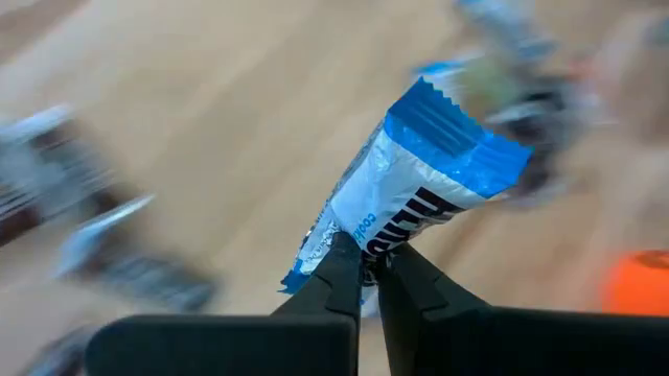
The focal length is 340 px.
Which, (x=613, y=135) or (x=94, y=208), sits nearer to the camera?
(x=94, y=208)

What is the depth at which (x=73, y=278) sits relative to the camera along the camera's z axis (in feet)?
0.657

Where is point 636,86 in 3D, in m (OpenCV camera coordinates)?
(0.314, -0.110, 0.352)

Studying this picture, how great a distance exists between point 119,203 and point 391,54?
0.710ft

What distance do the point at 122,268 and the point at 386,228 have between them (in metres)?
0.191

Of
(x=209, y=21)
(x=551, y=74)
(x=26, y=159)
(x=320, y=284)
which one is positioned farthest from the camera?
(x=551, y=74)

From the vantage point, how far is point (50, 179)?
0.615 feet

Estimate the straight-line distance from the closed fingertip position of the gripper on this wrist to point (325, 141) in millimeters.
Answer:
150

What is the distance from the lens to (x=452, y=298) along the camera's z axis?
0.065 m

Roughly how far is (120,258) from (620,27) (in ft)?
1.609

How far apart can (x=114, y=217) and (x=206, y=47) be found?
0.122 meters

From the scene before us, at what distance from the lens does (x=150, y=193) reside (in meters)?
0.212

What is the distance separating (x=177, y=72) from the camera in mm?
216

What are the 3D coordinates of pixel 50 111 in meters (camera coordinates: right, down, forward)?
(-0.166, -0.046, 0.194)

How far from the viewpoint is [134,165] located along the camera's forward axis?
0.687ft

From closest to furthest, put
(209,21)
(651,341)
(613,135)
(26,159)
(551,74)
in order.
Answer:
(651,341) → (26,159) → (209,21) → (551,74) → (613,135)

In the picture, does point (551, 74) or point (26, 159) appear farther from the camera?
point (551, 74)

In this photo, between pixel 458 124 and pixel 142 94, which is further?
pixel 142 94

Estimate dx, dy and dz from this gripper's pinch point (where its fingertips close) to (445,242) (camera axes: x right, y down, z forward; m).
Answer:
(0.081, 0.024, 0.172)

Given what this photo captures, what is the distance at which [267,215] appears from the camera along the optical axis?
23.5 centimetres

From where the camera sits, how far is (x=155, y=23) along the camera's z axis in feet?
0.693

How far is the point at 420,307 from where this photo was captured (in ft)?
0.202

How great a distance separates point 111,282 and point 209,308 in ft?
0.200

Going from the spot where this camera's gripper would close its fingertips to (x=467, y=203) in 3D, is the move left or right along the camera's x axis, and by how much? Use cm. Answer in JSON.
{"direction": "right", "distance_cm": 1.8}

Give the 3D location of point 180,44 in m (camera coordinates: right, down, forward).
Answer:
(-0.101, -0.094, 0.216)

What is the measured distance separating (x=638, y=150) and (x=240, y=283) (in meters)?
0.417

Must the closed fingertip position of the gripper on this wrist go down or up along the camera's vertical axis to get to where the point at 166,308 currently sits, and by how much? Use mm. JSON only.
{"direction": "down", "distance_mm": 57}
